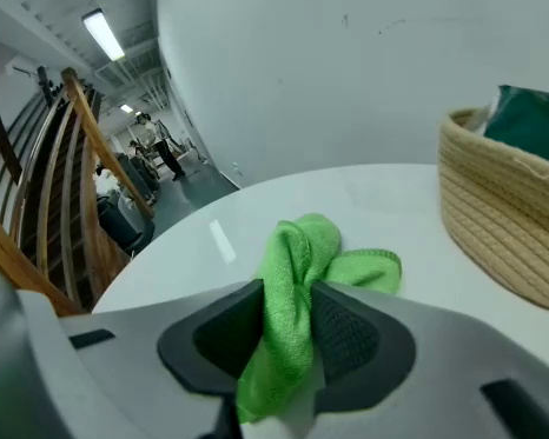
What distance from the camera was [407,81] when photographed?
16.6 cm

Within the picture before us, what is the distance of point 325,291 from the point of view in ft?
0.303

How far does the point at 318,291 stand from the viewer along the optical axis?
0.316 feet

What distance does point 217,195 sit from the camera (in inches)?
84.52

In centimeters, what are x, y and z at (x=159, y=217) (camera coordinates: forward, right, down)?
(234.1, -165.1, 0.4)

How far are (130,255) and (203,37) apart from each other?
1.998 metres

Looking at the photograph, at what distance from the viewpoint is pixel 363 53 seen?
18.6 cm

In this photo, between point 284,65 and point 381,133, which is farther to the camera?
point 284,65

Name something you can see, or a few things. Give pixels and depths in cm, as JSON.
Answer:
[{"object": "cloth", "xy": [297, 293], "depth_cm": 10.7}]

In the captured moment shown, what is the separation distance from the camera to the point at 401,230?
139 millimetres

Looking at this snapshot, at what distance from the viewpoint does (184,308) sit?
0.226 feet

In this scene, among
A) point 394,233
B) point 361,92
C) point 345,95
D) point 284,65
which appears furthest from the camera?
point 284,65

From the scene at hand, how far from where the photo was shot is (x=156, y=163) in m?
3.382

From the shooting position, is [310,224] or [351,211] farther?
[351,211]

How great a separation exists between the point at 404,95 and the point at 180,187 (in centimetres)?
330.7

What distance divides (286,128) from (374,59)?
345mm

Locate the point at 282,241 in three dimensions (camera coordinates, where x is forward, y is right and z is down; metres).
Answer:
(0.115, 0.005, 0.015)

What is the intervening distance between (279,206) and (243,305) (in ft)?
0.524
